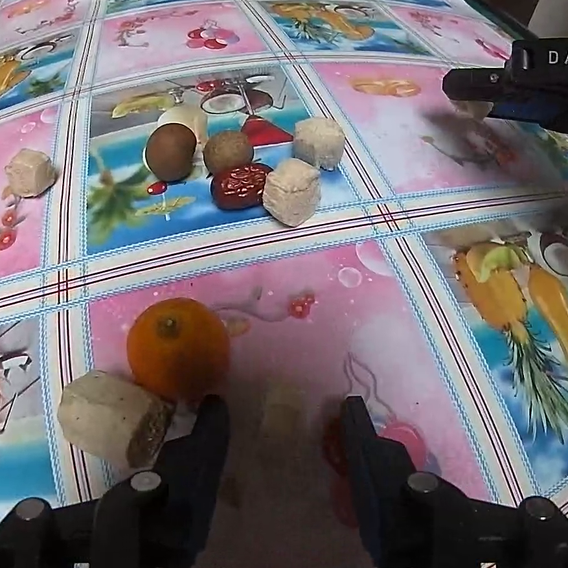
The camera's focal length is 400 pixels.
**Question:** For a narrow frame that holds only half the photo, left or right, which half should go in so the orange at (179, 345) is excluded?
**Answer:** right

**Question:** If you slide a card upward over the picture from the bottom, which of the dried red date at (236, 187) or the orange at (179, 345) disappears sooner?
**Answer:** the orange

